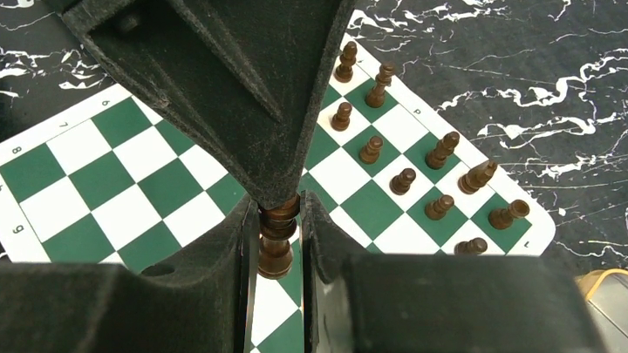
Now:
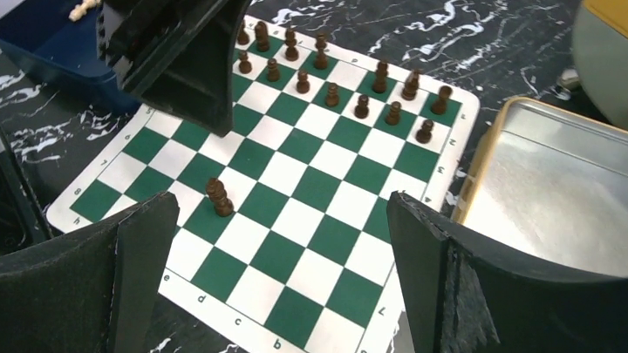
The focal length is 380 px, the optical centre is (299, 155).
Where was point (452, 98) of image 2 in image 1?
[524, 217]
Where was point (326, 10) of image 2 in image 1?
[408, 32]
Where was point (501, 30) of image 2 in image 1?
[619, 142]
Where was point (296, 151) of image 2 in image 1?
hidden
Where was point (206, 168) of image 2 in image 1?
[179, 183]
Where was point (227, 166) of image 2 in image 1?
[205, 190]
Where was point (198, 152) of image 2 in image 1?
[179, 157]
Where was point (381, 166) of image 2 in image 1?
hidden
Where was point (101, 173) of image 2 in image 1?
[55, 137]
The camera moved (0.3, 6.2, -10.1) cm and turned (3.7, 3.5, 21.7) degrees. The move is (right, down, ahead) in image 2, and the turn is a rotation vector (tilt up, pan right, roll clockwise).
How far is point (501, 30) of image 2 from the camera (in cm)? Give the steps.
Match in image 1: (619, 142)
Lens distortion: small
With the camera's turn undone = (619, 142) rotated by (-3.7, -3.5, -21.7) degrees = (558, 59)
Disparity in x = 558 - 501 = 57 px
Pixels from centre = 558 - 299 = 259 px
Depth = (focal length · move right - pixels from centre · move ahead) / disparity = (380 · 0.3 - 259 · (-10.1)) / 57 = (114 - (-2615.9)) / 57 = 2729.9 / 57 = 47.9 cm
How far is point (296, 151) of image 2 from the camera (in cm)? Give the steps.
Match in image 1: hidden, so can't triangulate
Depth ≈ 38.8 cm
